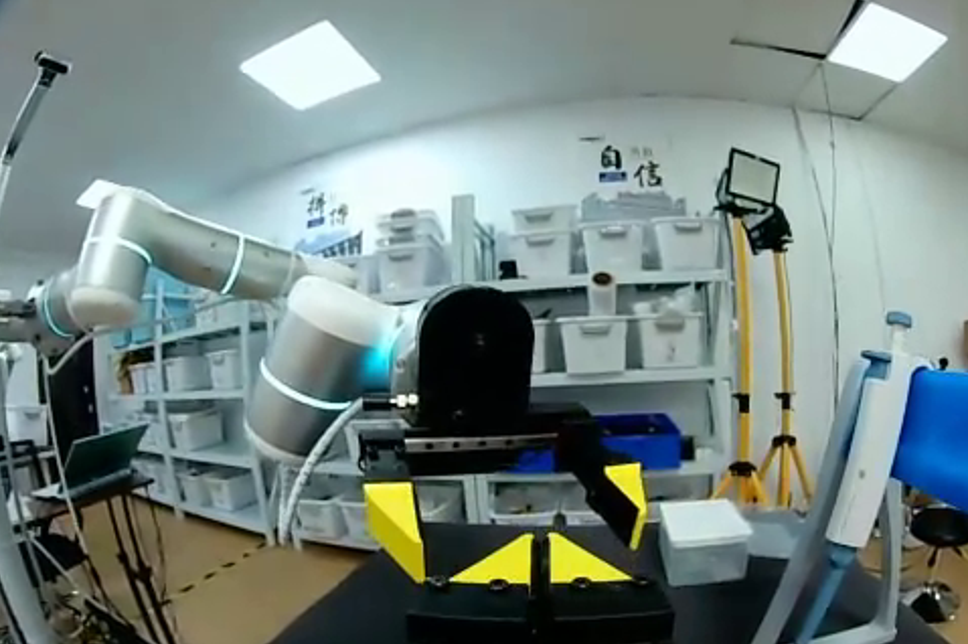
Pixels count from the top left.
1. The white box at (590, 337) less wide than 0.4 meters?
yep
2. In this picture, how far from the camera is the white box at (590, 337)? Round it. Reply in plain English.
The white box at (590, 337) is at a depth of 67 inches.
